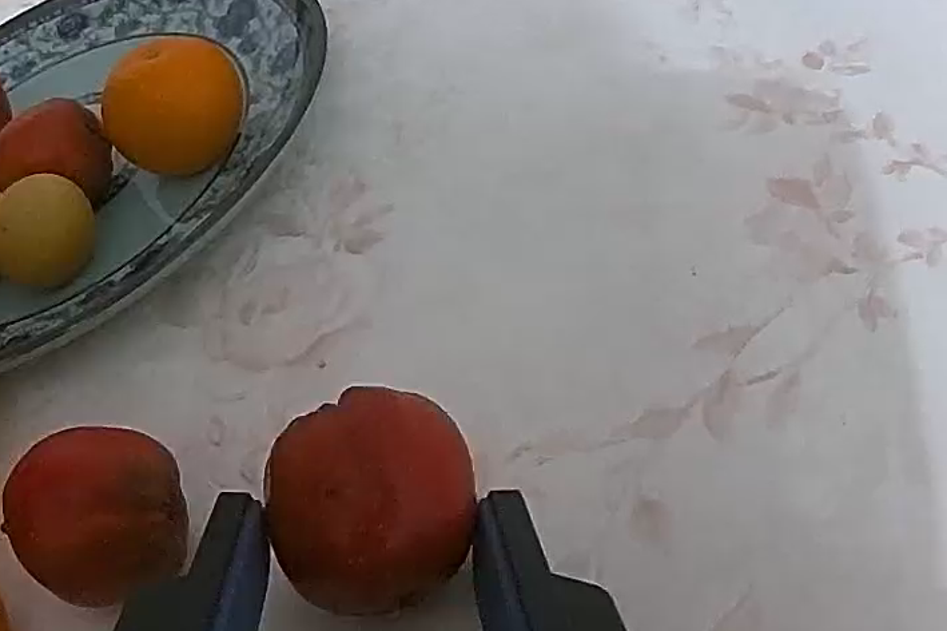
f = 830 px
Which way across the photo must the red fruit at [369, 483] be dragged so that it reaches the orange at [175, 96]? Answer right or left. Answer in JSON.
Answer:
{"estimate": "left"}
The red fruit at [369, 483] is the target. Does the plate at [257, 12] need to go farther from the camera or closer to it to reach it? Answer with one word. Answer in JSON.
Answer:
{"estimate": "closer"}
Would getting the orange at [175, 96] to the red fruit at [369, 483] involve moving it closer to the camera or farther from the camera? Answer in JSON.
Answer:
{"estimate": "closer"}
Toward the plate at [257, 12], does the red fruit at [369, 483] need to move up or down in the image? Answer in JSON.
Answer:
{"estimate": "up"}
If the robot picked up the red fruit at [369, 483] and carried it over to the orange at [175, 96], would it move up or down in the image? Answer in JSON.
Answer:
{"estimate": "up"}
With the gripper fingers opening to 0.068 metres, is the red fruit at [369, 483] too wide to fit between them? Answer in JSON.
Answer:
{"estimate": false}
